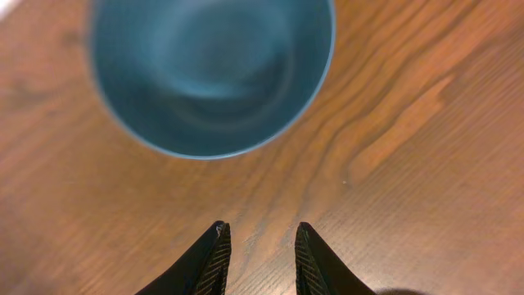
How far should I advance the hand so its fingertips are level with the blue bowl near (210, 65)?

Around 172 millimeters

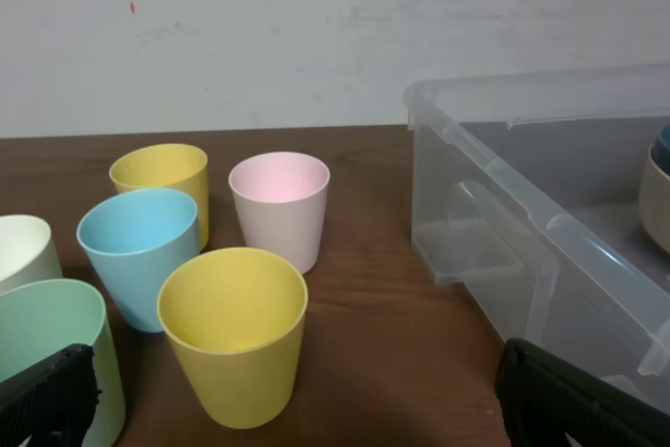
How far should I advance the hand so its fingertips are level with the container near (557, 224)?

Around 89 millimeters

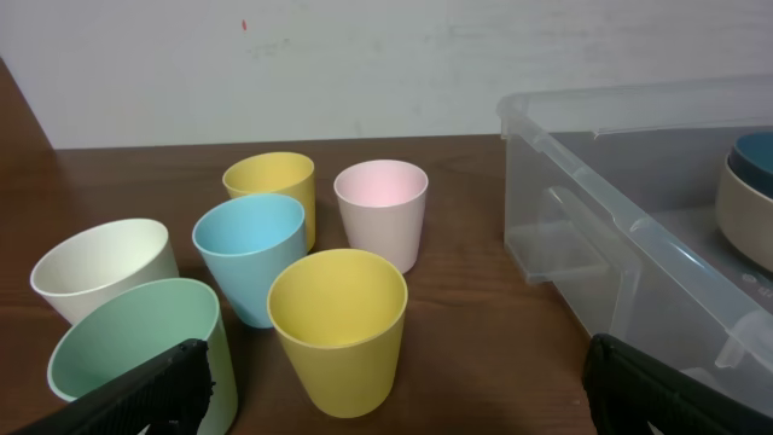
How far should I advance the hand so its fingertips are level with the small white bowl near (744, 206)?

Around 202 millimeters

